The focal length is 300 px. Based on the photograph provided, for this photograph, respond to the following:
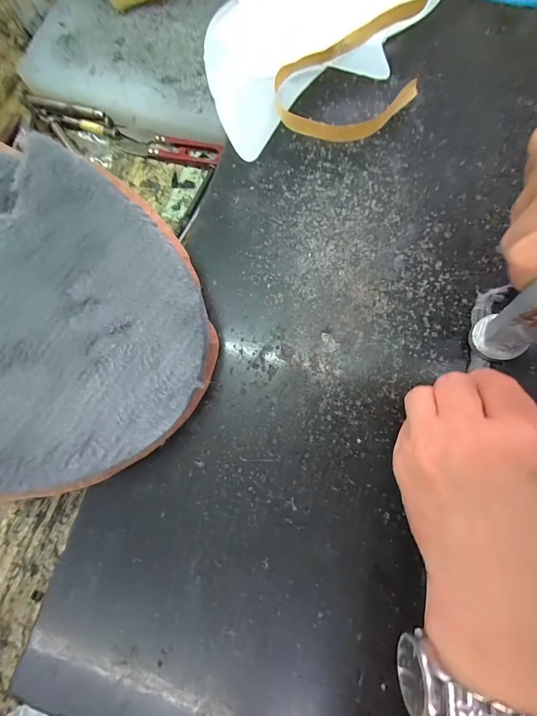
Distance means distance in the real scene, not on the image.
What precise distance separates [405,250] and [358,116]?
0.123 metres

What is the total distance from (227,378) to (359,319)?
10.1cm

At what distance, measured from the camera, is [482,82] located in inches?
9.52

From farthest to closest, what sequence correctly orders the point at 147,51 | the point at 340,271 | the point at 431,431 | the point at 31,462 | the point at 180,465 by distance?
the point at 147,51 → the point at 340,271 → the point at 180,465 → the point at 31,462 → the point at 431,431

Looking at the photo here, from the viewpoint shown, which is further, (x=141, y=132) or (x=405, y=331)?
(x=141, y=132)

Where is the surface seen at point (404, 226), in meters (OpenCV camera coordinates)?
(0.101, -0.098, 0.221)

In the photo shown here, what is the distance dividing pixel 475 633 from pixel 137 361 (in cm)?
19.9

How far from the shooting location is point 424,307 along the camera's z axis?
0.207 metres

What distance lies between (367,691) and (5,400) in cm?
26.0

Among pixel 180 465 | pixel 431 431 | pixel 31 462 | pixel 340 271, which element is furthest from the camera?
pixel 340 271

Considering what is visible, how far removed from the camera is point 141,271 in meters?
0.181

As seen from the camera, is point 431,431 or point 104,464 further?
point 104,464

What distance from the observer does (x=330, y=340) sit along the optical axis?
20.5 centimetres

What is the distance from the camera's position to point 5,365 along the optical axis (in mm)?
174

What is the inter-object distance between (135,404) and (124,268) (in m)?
0.085

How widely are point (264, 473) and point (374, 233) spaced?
7.43 inches

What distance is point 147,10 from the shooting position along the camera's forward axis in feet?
0.889

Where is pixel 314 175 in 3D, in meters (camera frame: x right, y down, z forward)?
(0.037, -0.145, 0.234)

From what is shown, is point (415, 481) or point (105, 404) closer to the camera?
point (415, 481)

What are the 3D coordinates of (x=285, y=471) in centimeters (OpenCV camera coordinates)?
(1.1, 7.2, 18.8)

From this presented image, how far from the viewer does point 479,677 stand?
4.23 inches

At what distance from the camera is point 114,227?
186mm

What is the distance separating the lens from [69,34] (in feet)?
0.888
